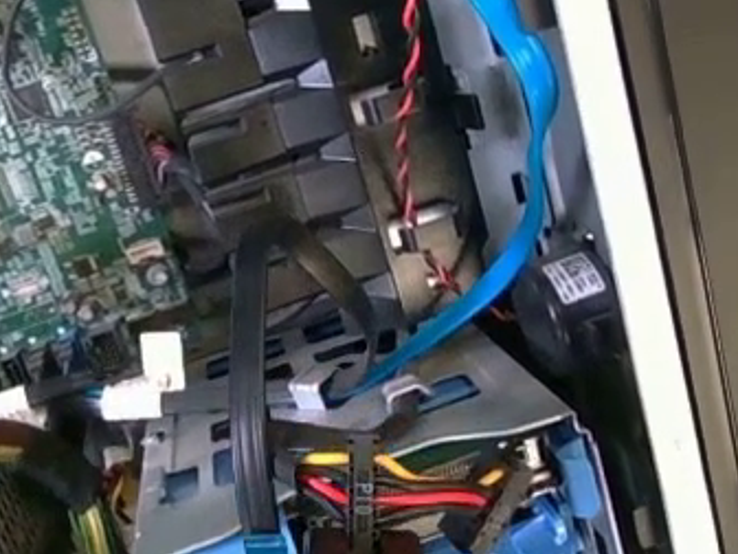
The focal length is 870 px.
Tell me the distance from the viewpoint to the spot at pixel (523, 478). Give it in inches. about 8 in
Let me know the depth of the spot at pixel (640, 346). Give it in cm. about 19 cm
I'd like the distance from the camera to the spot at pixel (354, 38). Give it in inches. about 9 in
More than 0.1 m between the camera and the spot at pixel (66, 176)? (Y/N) Y
